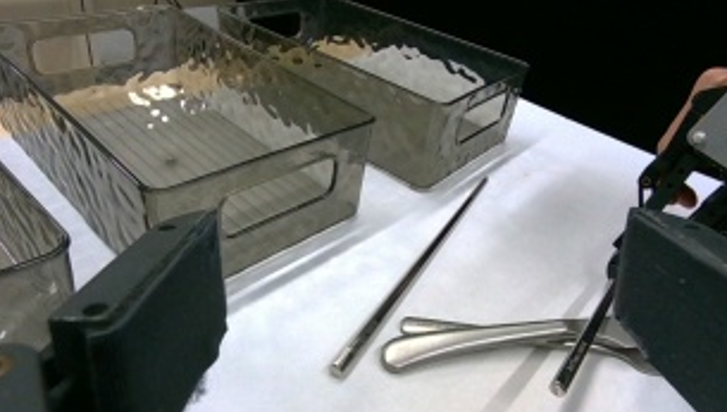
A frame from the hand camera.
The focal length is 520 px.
[INFO] measured depth of pixel (535, 282): 13.3 inches
[INFO] measured depth of pixel (175, 67): 19.0 inches
[INFO] pixel (306, 313) range from camera: 11.4 inches
[INFO] pixel (117, 339) to pixel (504, 179) straight line: 16.1 inches
[INFO] lens-to-pixel (251, 105) distance: 16.9 inches
[INFO] farther from viewpoint pixel (308, 306) vs pixel (504, 179): pixel (504, 179)
[INFO] pixel (117, 339) depth estimate: 2.5 inches
